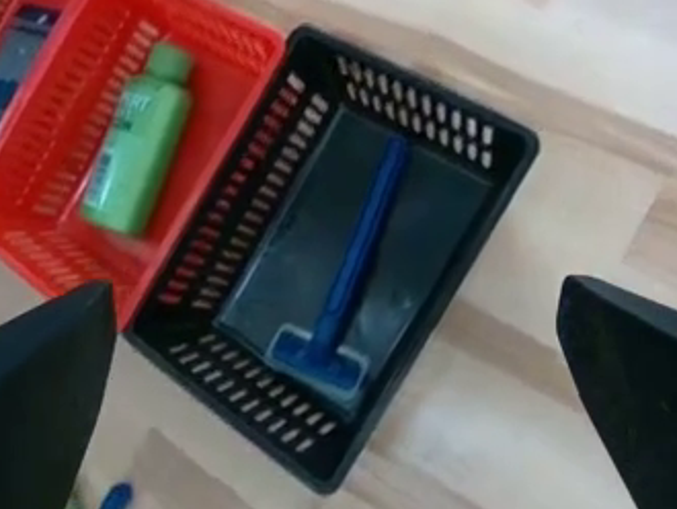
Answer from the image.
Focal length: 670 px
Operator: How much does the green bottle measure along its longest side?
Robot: About 9.8 cm, I think.
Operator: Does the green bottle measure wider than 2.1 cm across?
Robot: yep
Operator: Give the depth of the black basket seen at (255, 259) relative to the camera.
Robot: Its depth is about 32.6 cm.
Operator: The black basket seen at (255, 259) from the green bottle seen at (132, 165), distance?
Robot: About 7.7 cm, straight-line.
